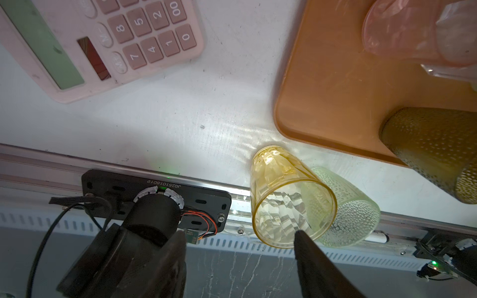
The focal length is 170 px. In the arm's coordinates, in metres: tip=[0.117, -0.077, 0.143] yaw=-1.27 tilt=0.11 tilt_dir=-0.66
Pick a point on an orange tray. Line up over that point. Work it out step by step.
Orange tray: at (343, 88)
Spot straight below the gripper: (228, 143)
Error right in the picture ~ 0.141 m
Error up in the picture ~ 0.066 m
Picture right, in the arm's axes = (cos(yaw), sin(yaw)) = (cos(-1.27), sin(-1.27)) = (0.296, -0.955)
Picture up, in the arm's axes = (-sin(yaw), cos(yaw)) = (0.955, 0.296)
Move = error right * picture right + error up * picture up = 0.141 * (0.296, -0.955) + 0.066 * (0.955, 0.296) = (0.105, -0.115) m
New position = tip + move = (0.117, -0.077) + (0.105, -0.115) = (0.222, -0.192) m
Distance to move = sqrt(0.105**2 + (-0.115)**2) = 0.156 m
Lined up before the move (within 0.02 m)? 0.156 >= 0.02, so no
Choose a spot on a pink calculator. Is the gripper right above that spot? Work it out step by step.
Pink calculator: at (83, 46)
Spot straight below the gripper: (228, 143)
Error right in the picture ~ -0.125 m
Error up in the picture ~ 0.102 m
Picture right, in the arm's axes = (cos(yaw), sin(yaw)) = (cos(-1.27), sin(-1.27)) = (0.296, -0.955)
Picture up, in the arm's axes = (-sin(yaw), cos(yaw)) = (0.955, 0.296)
Move = error right * picture right + error up * picture up = -0.125 * (0.296, -0.955) + 0.102 * (0.955, 0.296) = (0.060, 0.150) m
New position = tip + move = (0.117, -0.077) + (0.060, 0.150) = (0.177, 0.073) m
Distance to move = sqrt(0.060**2 + 0.150**2) = 0.162 m
Lined up (within 0.02 m)? 0.162 >= 0.02, so no
